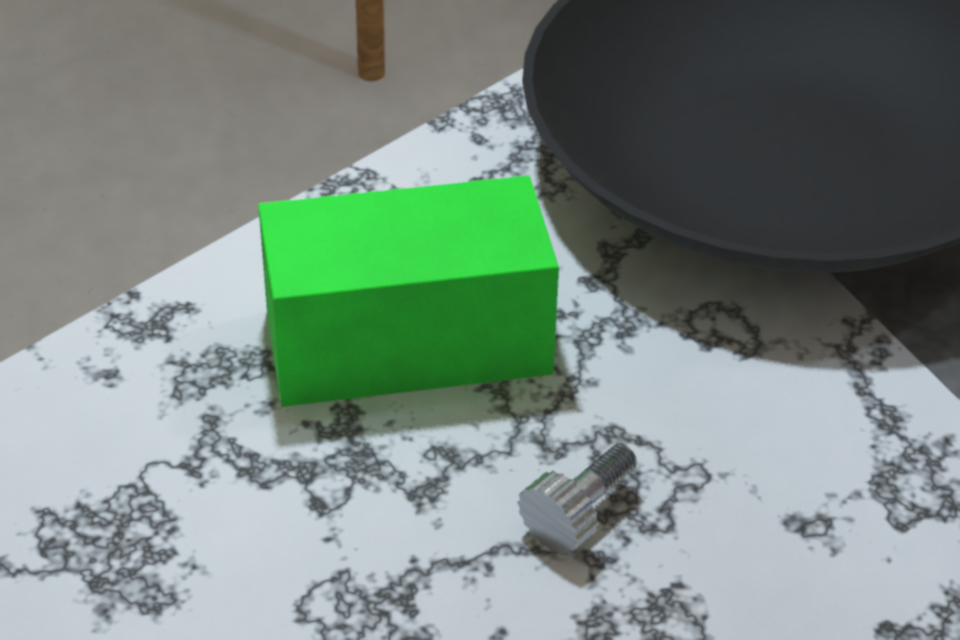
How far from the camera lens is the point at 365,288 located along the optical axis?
1.620ft

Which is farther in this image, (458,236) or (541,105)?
(541,105)

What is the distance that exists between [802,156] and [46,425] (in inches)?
9.26

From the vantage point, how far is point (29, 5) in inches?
83.01

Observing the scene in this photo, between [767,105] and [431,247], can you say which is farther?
[767,105]

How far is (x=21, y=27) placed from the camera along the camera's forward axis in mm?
2079

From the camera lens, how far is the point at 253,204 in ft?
6.147

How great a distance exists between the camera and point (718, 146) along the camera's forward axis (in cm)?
59.3

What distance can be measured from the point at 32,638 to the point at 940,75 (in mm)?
321

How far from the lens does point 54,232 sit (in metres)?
1.840

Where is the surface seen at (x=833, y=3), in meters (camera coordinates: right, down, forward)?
(0.112, -0.100, 0.626)

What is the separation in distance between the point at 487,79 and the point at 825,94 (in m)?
1.426

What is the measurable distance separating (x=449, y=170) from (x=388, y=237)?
0.086m

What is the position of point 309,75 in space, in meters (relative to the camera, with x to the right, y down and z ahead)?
(-0.174, -0.250, 2.025)

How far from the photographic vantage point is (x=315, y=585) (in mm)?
474

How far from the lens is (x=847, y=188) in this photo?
1.902ft

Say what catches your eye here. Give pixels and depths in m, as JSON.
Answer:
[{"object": "bolt", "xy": [571, 501], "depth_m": 0.471}]

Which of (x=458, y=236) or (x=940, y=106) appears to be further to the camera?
(x=940, y=106)
